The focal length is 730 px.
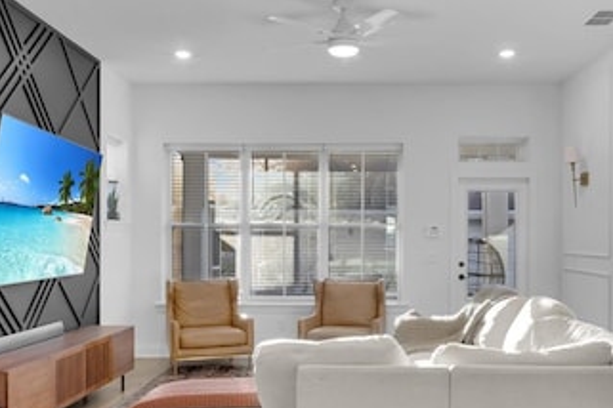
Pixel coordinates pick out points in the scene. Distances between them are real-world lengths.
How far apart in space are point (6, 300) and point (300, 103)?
12.0ft

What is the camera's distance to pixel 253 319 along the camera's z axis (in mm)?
6782

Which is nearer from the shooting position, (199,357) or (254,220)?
(199,357)

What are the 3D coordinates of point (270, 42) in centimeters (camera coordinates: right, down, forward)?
(-28, -128, 593)

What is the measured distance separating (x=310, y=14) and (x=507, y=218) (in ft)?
11.3

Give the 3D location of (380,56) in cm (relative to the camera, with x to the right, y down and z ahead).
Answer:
(65, -127, 635)

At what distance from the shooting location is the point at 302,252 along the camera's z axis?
25.1 ft

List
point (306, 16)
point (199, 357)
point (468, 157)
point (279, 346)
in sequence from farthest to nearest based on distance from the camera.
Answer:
1. point (468, 157)
2. point (199, 357)
3. point (306, 16)
4. point (279, 346)

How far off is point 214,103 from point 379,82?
168 cm

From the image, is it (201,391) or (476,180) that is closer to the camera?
(201,391)

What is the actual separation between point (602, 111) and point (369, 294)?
265 cm

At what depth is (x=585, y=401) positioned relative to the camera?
274 centimetres

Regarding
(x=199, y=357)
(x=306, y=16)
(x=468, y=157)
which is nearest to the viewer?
(x=306, y=16)

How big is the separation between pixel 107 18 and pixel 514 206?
4.35m

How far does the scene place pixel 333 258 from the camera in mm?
7645

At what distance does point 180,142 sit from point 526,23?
3728mm

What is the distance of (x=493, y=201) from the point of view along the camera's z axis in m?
7.52

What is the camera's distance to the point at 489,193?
296 inches

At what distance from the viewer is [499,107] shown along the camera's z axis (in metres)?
7.44

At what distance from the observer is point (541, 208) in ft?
24.3

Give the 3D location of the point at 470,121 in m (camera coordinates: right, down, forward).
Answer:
(1.69, -0.85, 7.45)

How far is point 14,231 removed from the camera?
4528mm
